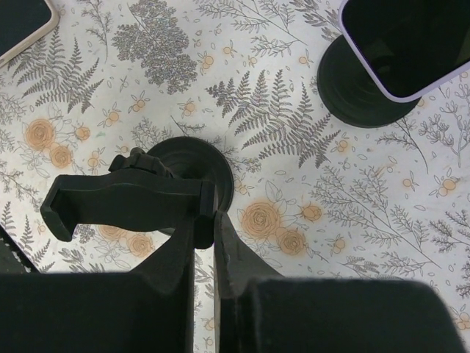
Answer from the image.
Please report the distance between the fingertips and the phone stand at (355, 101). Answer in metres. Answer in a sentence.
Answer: The phone stand at (355, 101) lies roughly 0.269 metres from the fingertips.
